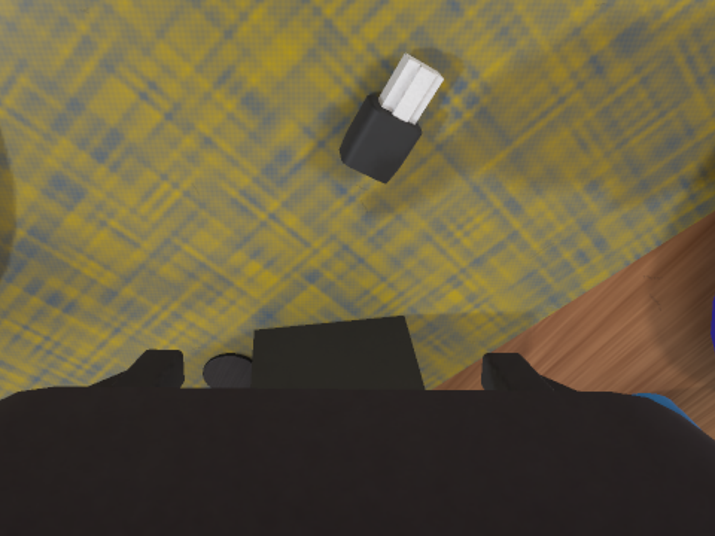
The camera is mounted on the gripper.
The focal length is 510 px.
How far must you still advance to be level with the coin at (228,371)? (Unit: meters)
0.092 meters.

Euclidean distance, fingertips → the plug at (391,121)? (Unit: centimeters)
7.2 centimeters.

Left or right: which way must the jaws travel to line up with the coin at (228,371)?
Left.

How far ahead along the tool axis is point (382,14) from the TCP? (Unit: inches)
1.6 inches.

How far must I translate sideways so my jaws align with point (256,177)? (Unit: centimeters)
Left: 2.5 centimeters.

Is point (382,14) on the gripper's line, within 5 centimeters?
No.

